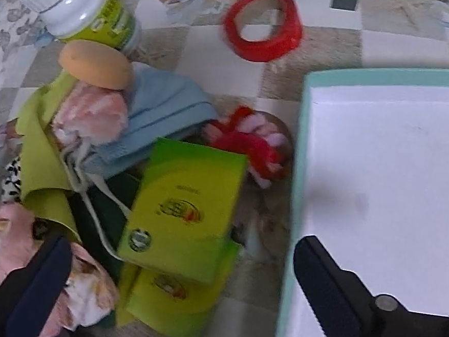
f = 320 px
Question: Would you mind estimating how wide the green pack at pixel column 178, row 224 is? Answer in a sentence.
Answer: The green pack at pixel column 178, row 224 has a width of 4.5 cm.

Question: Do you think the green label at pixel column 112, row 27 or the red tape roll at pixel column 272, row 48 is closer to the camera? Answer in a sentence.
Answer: For the green label at pixel column 112, row 27 versus the red tape roll at pixel column 272, row 48, closer to the camera is the red tape roll.

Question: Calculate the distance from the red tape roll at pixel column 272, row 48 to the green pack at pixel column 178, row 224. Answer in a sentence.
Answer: The estimated distance from the green pack at pixel column 178, row 224 to the red tape roll at pixel column 272, row 48 is 12.5 cm.

